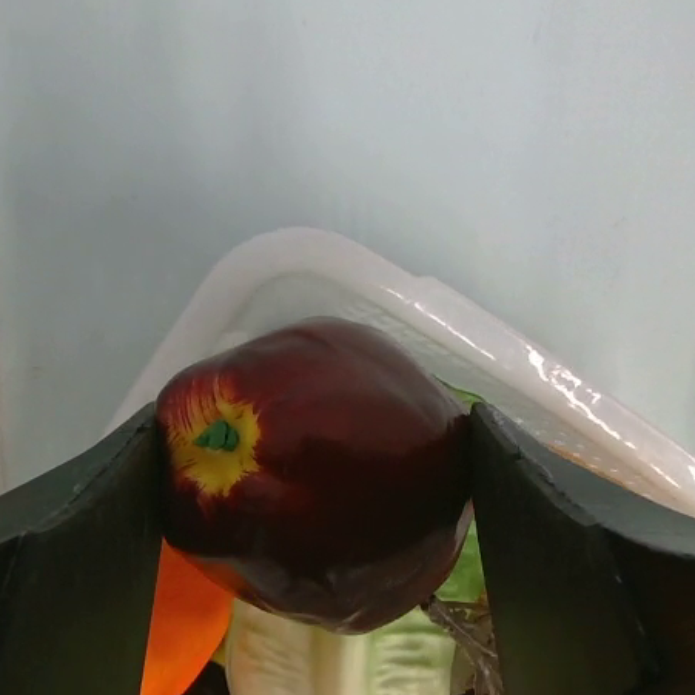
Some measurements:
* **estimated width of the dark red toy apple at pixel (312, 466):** 67 mm
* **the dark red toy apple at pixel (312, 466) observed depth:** 116 mm
